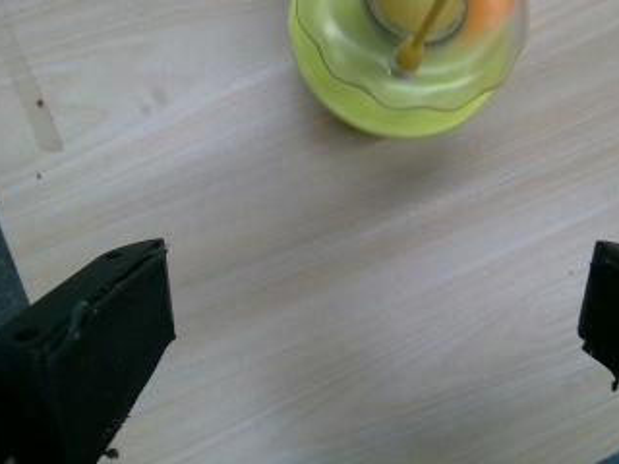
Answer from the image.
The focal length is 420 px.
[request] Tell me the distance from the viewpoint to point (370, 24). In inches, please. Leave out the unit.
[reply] 5.6
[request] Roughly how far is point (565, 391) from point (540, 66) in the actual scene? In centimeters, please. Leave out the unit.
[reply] 15.8
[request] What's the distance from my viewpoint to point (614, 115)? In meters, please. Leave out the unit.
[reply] 0.199
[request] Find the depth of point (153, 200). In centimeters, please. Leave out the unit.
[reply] 19.4
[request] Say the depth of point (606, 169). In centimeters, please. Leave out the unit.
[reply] 19.7
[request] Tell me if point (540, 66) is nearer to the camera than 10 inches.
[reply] yes
